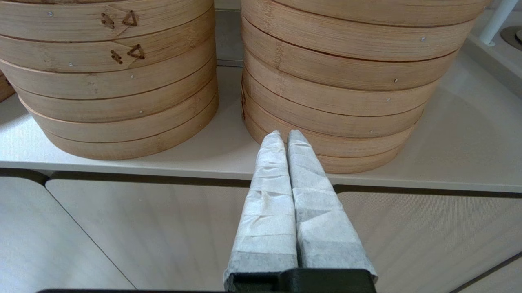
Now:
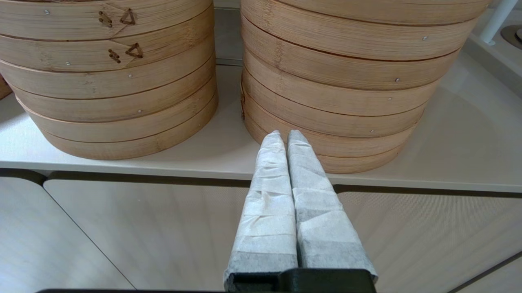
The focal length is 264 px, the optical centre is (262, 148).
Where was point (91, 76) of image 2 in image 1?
[94, 77]
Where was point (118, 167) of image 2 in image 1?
[119, 167]
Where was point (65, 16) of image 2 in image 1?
[68, 18]
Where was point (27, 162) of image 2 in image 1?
[30, 162]
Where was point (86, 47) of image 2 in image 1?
[89, 48]
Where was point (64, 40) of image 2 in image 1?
[67, 41]
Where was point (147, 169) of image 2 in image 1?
[148, 169]
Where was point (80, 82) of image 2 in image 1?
[82, 83]
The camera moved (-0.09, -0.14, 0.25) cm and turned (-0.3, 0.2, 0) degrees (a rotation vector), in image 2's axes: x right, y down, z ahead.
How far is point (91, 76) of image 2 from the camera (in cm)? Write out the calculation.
Match in image 1: (94, 77)
Lens distortion: small
With the camera's turn undone = (94, 77) rotated by (0.3, -0.2, 0) degrees = (92, 75)
Disparity in x = 92 − 91 = 1 px, too small to triangulate
Estimated depth ≈ 26.8 cm
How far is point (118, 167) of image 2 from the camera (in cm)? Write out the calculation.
Match in image 1: (119, 167)
Lens distortion: small
With the camera's turn undone = (119, 167) rotated by (0.3, -0.2, 0) degrees = (118, 166)
Disparity in y = 166 − 167 = -1 px, too small to triangulate
Estimated depth ≈ 34.8 cm
